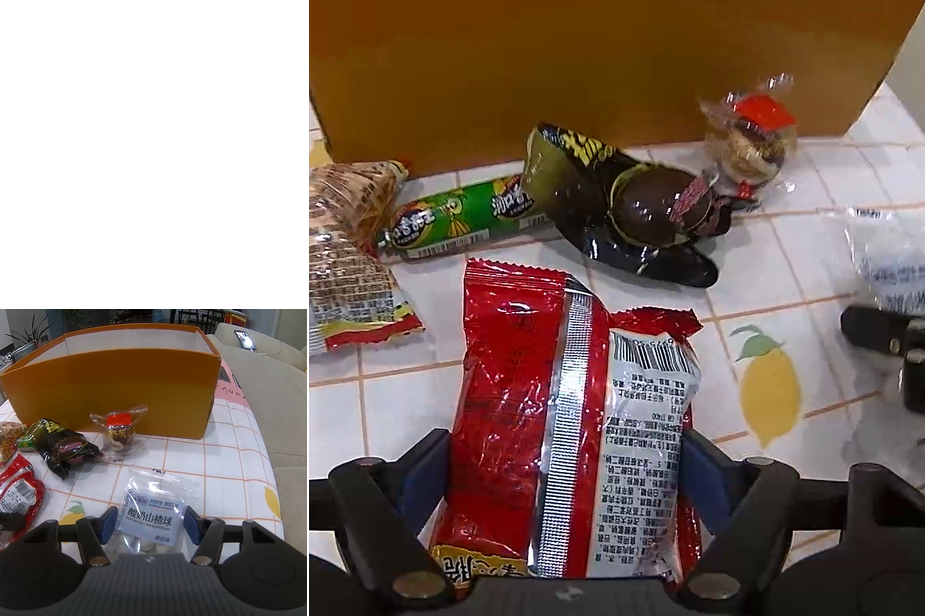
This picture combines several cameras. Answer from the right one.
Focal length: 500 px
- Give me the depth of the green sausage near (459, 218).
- approx. 18.6 cm
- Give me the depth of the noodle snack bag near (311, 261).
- approx. 13.9 cm
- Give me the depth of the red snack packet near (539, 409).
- approx. 13.7 cm
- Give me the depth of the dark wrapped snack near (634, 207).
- approx. 19.2 cm
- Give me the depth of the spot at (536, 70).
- approx. 18.2 cm
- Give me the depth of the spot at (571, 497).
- approx. 12.8 cm
